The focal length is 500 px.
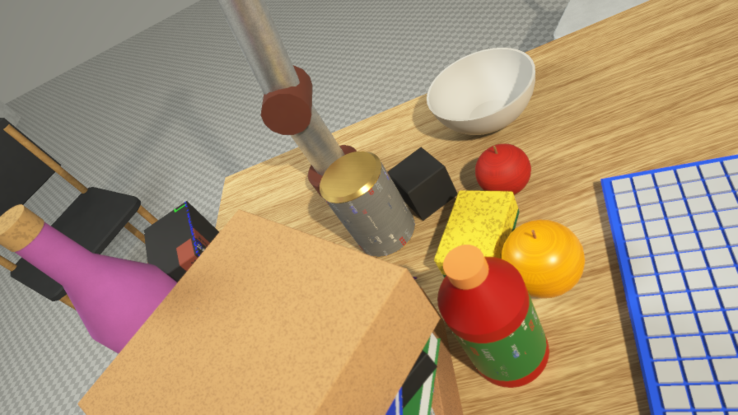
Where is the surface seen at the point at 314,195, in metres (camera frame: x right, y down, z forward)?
(-0.079, -0.017, 0.723)

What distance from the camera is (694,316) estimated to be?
39.8cm

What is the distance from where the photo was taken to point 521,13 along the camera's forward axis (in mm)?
2367

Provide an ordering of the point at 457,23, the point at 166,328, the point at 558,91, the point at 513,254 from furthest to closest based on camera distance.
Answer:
1. the point at 457,23
2. the point at 558,91
3. the point at 513,254
4. the point at 166,328

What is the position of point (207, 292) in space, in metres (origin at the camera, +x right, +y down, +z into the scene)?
(-0.114, 0.060, 0.356)

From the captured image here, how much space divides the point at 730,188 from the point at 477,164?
0.23 m

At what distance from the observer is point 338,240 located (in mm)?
644

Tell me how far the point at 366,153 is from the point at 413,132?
0.618 ft

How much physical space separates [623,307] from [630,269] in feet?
0.11

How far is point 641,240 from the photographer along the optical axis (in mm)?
454

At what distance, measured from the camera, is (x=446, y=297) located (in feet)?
1.26

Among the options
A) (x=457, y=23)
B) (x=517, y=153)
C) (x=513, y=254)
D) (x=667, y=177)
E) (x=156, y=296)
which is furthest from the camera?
(x=457, y=23)

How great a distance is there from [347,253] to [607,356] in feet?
0.83

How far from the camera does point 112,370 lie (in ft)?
1.13

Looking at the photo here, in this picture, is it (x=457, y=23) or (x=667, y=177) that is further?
(x=457, y=23)

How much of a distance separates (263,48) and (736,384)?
51.4 centimetres

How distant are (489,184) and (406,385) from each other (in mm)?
275

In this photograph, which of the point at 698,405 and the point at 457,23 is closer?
the point at 698,405

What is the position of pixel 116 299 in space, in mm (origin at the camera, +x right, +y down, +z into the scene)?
(-200, 73, 400)

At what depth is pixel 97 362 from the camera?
2.06 meters

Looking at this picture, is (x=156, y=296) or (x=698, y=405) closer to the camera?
(x=698, y=405)

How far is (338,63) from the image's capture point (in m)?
2.81

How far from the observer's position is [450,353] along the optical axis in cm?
48.1
